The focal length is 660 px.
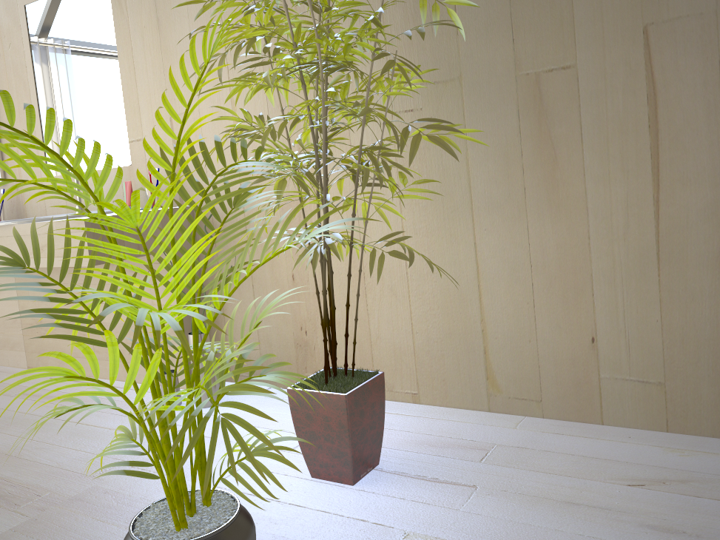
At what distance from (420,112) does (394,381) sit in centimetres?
97

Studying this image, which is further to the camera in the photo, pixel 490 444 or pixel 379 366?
pixel 379 366

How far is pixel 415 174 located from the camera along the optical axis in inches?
87.6

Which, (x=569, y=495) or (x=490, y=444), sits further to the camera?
(x=490, y=444)

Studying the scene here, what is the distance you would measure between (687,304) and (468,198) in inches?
28.2

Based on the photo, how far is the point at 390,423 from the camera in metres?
2.22

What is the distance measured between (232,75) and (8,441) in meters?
1.60

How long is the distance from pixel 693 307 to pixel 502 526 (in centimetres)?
83

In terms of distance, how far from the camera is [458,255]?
220 centimetres

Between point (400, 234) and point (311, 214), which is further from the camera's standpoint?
point (400, 234)

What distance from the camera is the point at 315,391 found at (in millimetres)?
1784

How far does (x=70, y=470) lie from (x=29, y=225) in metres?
0.99

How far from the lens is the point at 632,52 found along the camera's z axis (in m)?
1.80

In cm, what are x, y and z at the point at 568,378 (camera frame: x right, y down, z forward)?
(65, 34, 207)

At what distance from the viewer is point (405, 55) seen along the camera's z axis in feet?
7.11

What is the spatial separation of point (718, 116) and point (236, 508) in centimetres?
154

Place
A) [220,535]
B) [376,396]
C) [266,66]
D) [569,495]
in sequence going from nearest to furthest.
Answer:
1. [220,535]
2. [569,495]
3. [376,396]
4. [266,66]

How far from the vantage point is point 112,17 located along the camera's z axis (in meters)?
2.88

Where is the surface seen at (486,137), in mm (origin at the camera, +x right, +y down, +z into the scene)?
(404, -422, 2071)

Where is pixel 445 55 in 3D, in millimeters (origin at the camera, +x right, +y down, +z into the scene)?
(279, -697, 2092)

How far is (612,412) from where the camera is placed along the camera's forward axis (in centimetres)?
202

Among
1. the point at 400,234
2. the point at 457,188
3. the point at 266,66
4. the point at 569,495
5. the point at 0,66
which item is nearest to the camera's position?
the point at 569,495

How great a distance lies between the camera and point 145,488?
1.92m
